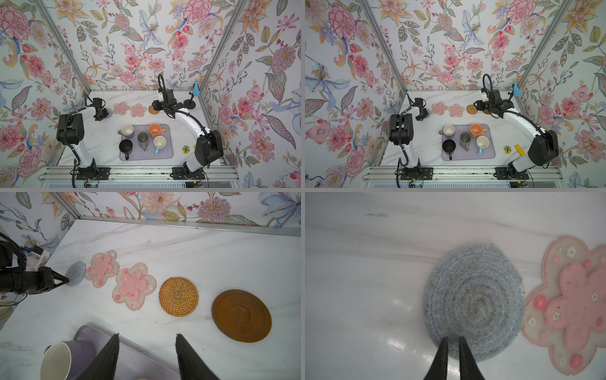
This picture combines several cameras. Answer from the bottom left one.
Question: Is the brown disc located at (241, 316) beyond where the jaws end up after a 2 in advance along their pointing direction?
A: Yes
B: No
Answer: A

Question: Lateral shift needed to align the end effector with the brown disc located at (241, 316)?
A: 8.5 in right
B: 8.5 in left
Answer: A

